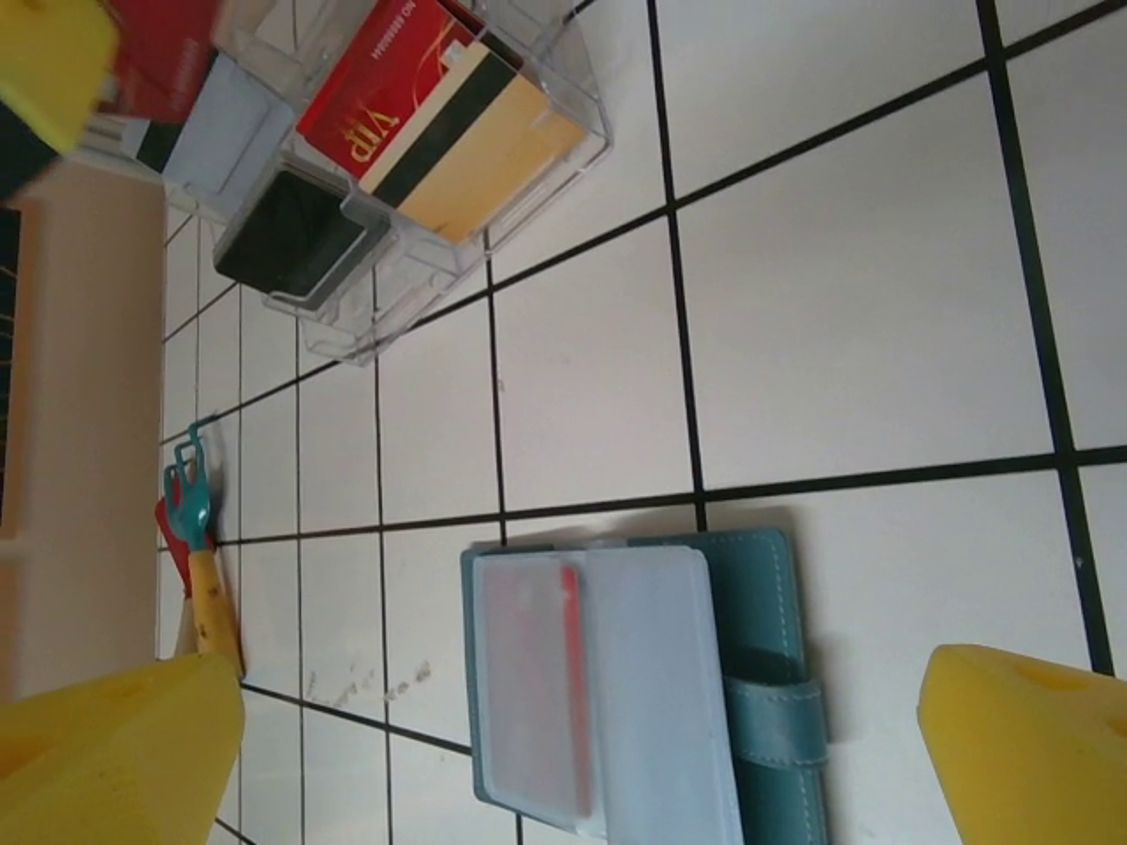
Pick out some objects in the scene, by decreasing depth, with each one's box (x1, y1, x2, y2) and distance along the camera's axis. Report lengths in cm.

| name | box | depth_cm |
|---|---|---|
| clear acrylic box | [227, 0, 611, 364] | 34.4 |
| red VIP card | [298, 0, 475, 178] | 25.1 |
| red VIP card | [99, 0, 220, 123] | 20.8 |
| teal card holder | [461, 528, 828, 845] | 18.5 |

